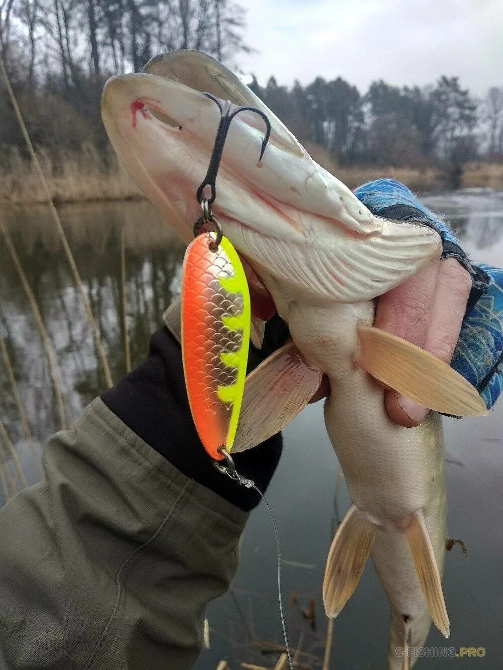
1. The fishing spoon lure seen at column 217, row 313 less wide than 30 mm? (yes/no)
Yes.
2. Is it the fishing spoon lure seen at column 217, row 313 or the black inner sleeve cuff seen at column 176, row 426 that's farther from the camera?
black inner sleeve cuff
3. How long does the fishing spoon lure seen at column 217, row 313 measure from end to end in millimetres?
105
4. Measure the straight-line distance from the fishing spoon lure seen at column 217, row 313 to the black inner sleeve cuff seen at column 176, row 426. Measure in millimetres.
103
